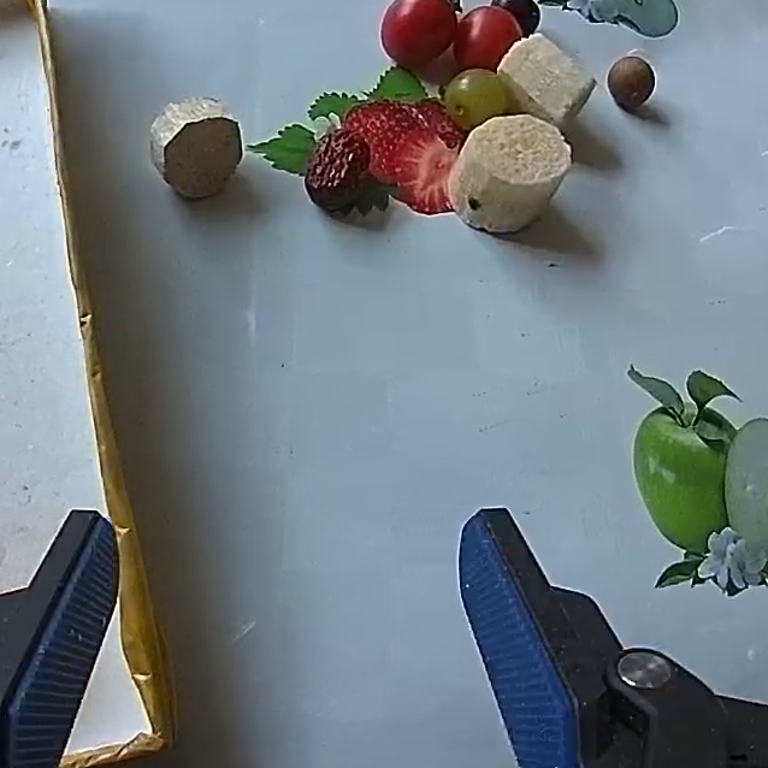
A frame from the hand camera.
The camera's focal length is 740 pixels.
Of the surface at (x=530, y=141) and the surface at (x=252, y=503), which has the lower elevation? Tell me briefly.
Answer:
The surface at (x=252, y=503) is lower.
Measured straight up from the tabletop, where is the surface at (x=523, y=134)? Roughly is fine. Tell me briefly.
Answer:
Its height is 1 inch.
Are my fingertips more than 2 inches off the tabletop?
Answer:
yes
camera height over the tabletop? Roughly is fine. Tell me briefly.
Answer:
The camera is at 8 inches.
